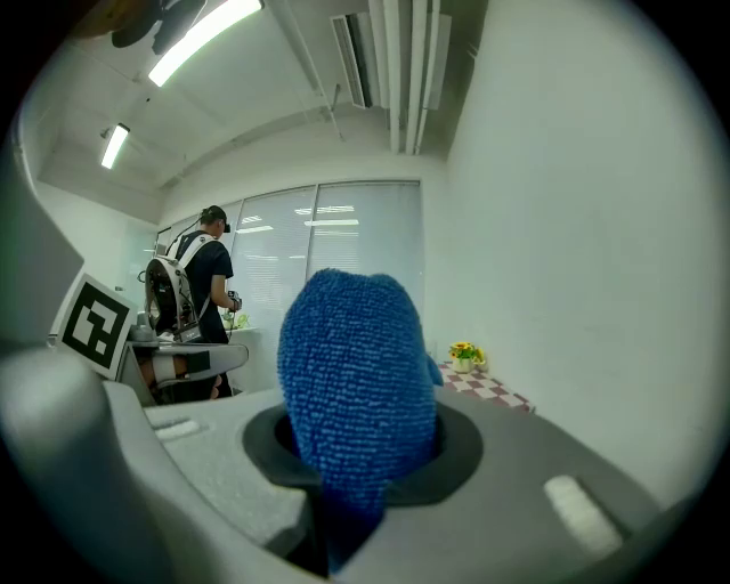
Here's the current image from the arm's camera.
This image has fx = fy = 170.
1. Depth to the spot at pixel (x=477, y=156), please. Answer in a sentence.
Looking through the camera, the spot at pixel (x=477, y=156) is about 85 cm away.
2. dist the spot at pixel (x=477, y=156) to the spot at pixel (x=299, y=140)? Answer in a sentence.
As the crow flies, the spot at pixel (x=477, y=156) to the spot at pixel (x=299, y=140) is 208 cm.
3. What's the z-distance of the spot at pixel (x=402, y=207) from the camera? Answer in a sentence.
Along the camera's viewing axis, the spot at pixel (x=402, y=207) is 151 cm out.
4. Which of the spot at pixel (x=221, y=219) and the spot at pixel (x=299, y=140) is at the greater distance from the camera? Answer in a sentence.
Of the spot at pixel (x=221, y=219) and the spot at pixel (x=299, y=140), the one sitting further away is the spot at pixel (x=299, y=140).
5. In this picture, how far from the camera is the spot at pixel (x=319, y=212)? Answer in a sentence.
Looking through the camera, the spot at pixel (x=319, y=212) is about 161 cm away.
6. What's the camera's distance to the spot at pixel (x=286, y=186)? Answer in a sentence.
The z-distance from the camera to the spot at pixel (x=286, y=186) is 167 cm.
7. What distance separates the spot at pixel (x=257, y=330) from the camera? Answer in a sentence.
The depth at the spot at pixel (x=257, y=330) is 158 cm.
